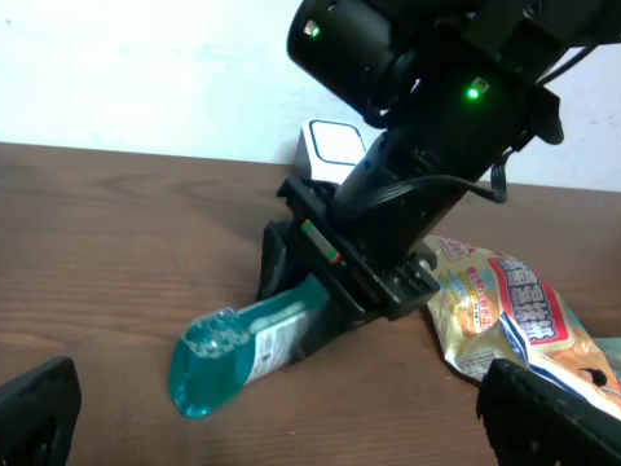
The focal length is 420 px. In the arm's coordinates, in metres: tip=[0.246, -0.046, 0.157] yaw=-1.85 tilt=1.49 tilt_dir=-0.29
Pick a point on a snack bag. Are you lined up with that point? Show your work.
Snack bag: at (502, 316)
Where the gripper would land if lowered vertically: below the picture
Gap right in the picture ~ 0.210 m
Gap up in the picture ~ 0.194 m
Picture right, in the arm's axes = (cos(yaw), sin(yaw)) = (cos(-1.85), sin(-1.85)) = (-0.276, -0.961)
Picture up, in the arm's axes = (-sin(yaw), cos(yaw)) = (0.961, -0.276)
Move = gap right * picture right + gap up * picture up = 0.210 * (-0.276, -0.961) + 0.194 * (0.961, -0.276) = (0.128, -0.255) m
New position = tip + move = (0.246, -0.046) + (0.128, -0.255) = (0.374, -0.301) m
Length of the move = sqrt(0.128**2 + (-0.255)**2) = 0.285 m
Lined up (within 0.02 m)? 0.285 >= 0.02, so no
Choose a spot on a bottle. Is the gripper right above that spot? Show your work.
Bottle: at (238, 344)
Where the gripper would land if lowered vertically: below the picture
Gap right in the picture ~ -0.002 m
Gap up in the picture ~ 0.105 m
Picture right, in the arm's axes = (cos(yaw), sin(yaw)) = (cos(-1.85), sin(-1.85)) = (-0.276, -0.961)
Picture up, in the arm's axes = (-sin(yaw), cos(yaw)) = (0.961, -0.276)
Move = gap right * picture right + gap up * picture up = -0.002 * (-0.276, -0.961) + 0.105 * (0.961, -0.276) = (0.101, -0.027) m
New position = tip + move = (0.246, -0.046) + (0.101, -0.027) = (0.347, -0.073) m
Length of the move = sqrt(0.101**2 + (-0.027)**2) = 0.105 m
Lined up (within 0.02 m)? 0.105 >= 0.02, so no
